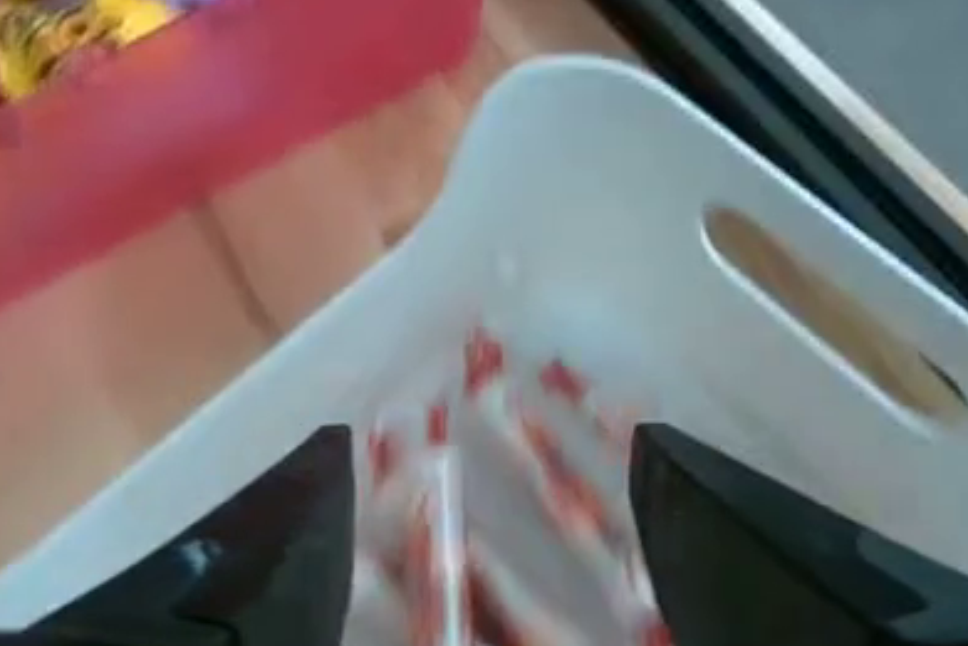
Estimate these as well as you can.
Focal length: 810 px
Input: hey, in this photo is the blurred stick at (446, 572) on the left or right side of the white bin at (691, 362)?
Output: left
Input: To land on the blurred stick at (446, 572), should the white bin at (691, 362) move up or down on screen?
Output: down
